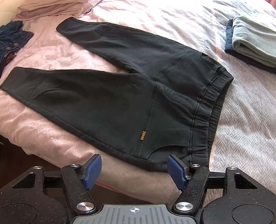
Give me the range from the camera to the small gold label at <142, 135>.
40.6 centimetres
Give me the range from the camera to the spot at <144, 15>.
74.9 centimetres
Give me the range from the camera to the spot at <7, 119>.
48.1 centimetres
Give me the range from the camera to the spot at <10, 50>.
69.3 centimetres
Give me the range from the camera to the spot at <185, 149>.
37.8 centimetres
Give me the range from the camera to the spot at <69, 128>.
42.9 centimetres
